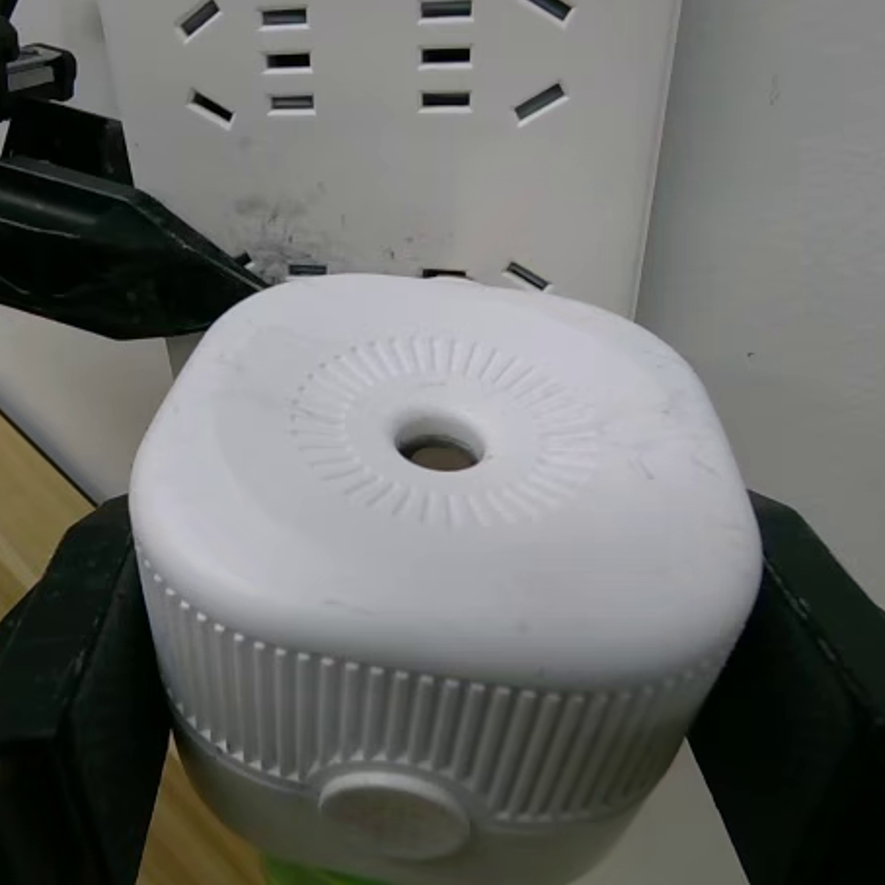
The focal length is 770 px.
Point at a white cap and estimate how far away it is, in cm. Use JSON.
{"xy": [437, 675], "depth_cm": 5.7}
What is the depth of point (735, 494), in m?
0.070
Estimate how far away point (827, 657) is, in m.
0.063
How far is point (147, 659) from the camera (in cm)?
7.4
